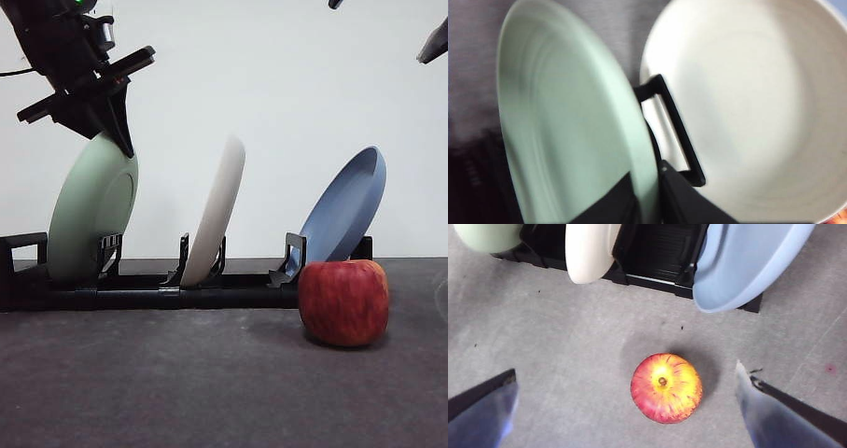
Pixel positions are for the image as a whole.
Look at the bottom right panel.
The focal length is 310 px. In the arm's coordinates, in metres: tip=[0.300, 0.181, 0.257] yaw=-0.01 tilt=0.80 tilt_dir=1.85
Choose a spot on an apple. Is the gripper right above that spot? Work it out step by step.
Apple: pixel (666, 387)
Where the gripper would land: (686, 420)
Offset right in the picture ≈ -0.012 m
Offset up in the picture ≈ 0.026 m
Picture right, in the arm's axes = (cos(yaw), sin(yaw)) = (cos(-0.01), sin(-0.01)) = (1.000, -0.010)
Picture up, in the arm's axes = (-sin(yaw), cos(yaw)) = (0.010, 1.000)
Move = offset right · picture right + offset up · picture up = -0.012 · (1.000, -0.010) + 0.026 · (0.010, 1.000) = (-0.012, 0.026) m
New position = tip + move = (0.300, 0.181) + (-0.012, 0.026) = (0.288, 0.207) m
Distance to move = √((-0.012)² + 0.026²) = 0.029 m
Lined up (within 0.02 m)? 0.029 ≥ 0.02, so no
